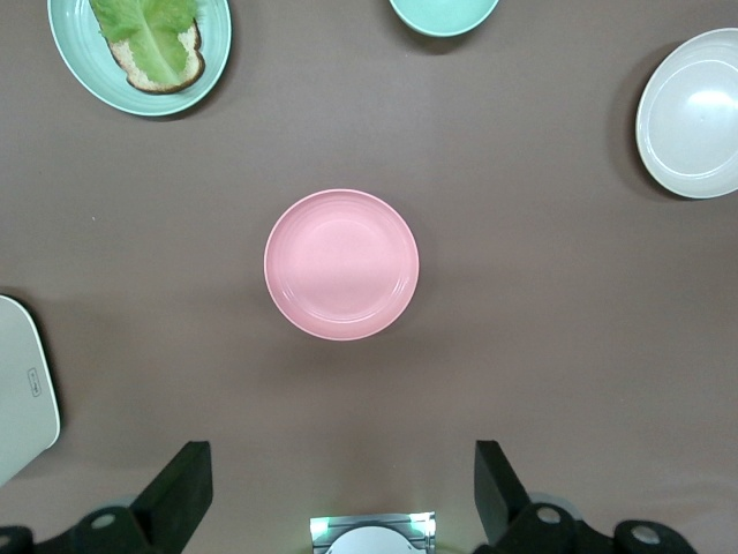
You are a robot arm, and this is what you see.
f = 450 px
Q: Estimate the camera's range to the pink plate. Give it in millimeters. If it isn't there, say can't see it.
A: Approximately 593 mm
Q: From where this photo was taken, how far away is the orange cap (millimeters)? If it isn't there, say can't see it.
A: can't see it
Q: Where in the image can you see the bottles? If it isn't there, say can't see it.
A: can't see it
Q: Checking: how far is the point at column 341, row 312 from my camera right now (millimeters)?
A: Approximately 606 mm
